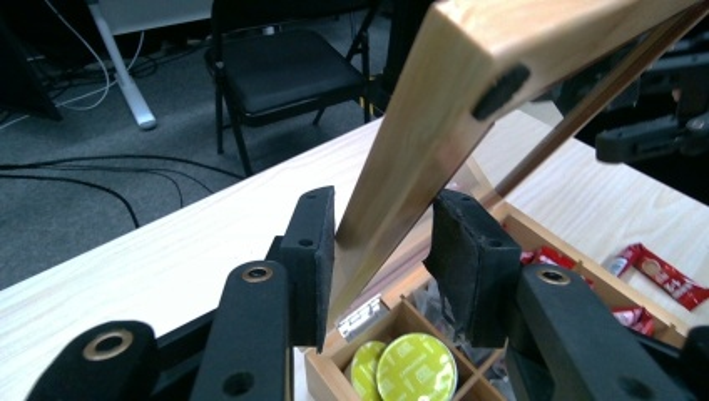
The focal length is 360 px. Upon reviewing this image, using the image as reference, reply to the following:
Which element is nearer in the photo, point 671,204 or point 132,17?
point 671,204

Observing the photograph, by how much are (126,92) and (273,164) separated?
2.772 feet

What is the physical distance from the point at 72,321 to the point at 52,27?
6.085 feet

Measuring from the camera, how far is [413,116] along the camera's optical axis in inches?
2.70

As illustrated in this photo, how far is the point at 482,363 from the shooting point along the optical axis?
238 millimetres

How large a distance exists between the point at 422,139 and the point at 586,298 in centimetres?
4.2

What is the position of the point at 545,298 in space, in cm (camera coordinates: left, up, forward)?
(-3.5, -1.8, 6.5)

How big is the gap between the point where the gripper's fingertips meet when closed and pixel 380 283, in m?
0.166

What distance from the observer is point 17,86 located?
1270 mm

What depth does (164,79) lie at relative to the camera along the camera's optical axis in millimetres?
1818

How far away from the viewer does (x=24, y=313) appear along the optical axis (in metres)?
0.318

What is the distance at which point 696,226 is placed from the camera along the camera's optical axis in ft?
1.412

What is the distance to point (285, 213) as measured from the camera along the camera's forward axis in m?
0.416

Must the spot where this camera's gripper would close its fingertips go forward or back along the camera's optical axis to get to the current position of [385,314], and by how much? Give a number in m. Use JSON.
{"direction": "forward", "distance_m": 0.145}

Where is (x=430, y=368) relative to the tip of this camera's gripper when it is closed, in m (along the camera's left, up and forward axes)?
(-0.040, -0.102, 0.121)

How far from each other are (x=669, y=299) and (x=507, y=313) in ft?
1.333

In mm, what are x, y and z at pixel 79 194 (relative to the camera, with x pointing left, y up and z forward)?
(961, 21, 1258)

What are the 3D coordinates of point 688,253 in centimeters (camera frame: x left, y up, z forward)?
(-37.2, -5.9, 40.2)

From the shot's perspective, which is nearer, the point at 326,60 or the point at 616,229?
the point at 616,229

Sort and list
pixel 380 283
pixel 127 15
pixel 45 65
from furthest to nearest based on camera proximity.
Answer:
1. pixel 45 65
2. pixel 127 15
3. pixel 380 283

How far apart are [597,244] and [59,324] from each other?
0.542 m

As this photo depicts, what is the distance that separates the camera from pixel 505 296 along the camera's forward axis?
3.10 inches

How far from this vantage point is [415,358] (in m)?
0.242

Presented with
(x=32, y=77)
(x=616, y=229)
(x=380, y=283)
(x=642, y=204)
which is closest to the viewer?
(x=380, y=283)

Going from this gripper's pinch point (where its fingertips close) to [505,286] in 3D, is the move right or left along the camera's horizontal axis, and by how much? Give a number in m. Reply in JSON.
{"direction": "right", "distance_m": 0.023}

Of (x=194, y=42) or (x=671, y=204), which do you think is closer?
(x=671, y=204)

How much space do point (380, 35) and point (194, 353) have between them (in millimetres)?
2446
